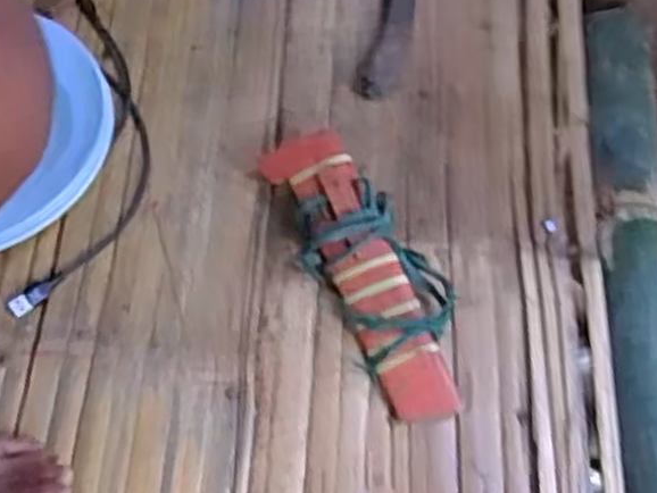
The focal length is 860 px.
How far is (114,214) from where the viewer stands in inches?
26.39

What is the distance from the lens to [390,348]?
608mm

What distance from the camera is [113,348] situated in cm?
62.1

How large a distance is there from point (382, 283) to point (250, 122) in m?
0.187

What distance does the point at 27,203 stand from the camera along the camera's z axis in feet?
2.060

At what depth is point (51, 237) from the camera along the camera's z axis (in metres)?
0.661

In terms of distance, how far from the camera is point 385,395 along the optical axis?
60.9cm

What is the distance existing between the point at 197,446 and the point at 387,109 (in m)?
0.314

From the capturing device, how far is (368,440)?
1.951 feet

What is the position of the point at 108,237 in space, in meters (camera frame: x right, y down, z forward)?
(-0.166, -0.006, 0.663)

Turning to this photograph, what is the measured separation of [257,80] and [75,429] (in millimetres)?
322

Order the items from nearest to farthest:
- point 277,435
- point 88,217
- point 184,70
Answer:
point 277,435 → point 88,217 → point 184,70

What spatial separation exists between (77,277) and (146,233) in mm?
60

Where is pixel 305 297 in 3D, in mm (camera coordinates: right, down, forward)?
(-17, 38, 642)

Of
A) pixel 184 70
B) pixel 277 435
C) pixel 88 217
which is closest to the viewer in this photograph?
pixel 277 435

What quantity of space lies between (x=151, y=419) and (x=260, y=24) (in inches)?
14.55

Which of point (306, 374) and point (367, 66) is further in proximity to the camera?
point (367, 66)

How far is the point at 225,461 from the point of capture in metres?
0.588

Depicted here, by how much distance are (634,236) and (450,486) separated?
256 mm

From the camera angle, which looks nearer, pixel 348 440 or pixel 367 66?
pixel 348 440

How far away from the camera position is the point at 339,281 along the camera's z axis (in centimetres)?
63.1

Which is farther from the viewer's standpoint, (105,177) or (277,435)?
(105,177)

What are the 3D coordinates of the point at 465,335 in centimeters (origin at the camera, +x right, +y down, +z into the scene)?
(10.0, 6.5, 62.5)
